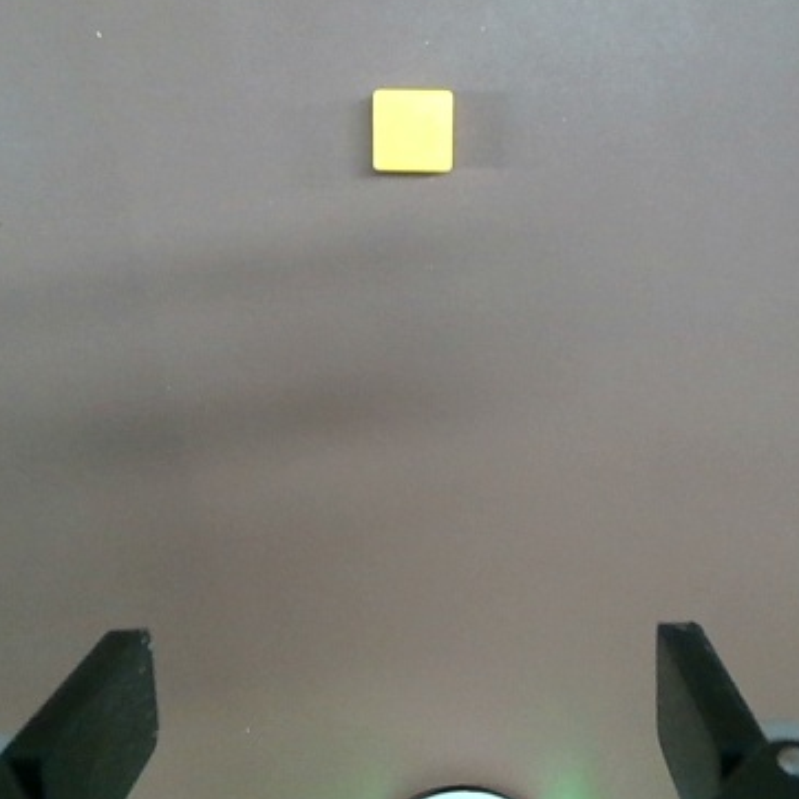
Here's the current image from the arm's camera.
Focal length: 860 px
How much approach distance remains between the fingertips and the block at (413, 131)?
408 millimetres forward.
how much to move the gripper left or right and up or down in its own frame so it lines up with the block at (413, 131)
17 millimetres left, 141 millimetres up.
